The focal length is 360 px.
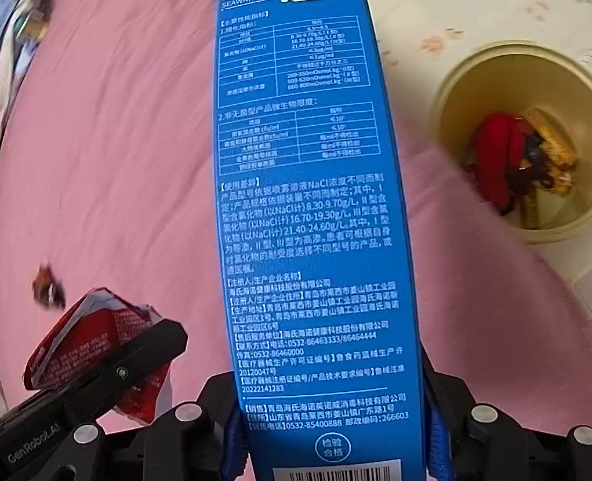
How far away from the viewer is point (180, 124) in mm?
345

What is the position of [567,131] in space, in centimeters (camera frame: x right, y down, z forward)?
(47.9, -20.5, 47.9)

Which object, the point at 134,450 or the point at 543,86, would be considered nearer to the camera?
the point at 134,450

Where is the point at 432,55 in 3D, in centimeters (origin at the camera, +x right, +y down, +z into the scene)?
(30.1, -43.1, 69.3)

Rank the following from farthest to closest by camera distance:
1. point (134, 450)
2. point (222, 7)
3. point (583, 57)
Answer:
point (583, 57)
point (222, 7)
point (134, 450)

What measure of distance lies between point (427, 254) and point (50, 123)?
0.81 metres

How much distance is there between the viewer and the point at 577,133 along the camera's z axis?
0.45 meters

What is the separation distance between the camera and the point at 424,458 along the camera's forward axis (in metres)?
0.07

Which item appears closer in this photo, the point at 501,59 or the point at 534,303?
the point at 534,303

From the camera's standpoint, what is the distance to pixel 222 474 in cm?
6.3

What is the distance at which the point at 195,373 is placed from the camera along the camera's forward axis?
1.030 feet

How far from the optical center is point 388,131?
79 mm

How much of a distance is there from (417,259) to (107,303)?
0.17m

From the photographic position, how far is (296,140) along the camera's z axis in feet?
0.27

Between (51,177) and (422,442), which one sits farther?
(51,177)

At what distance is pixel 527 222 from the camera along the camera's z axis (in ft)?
1.88

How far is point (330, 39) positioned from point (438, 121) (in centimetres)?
42.0

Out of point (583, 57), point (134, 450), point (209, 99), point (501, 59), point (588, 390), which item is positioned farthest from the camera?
point (583, 57)

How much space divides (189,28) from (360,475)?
45.0 cm

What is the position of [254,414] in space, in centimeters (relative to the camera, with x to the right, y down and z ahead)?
(-1.1, 4.2, 7.9)

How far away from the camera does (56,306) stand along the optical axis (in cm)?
53.6

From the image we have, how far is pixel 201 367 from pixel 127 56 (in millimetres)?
439

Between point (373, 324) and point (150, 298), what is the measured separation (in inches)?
13.20
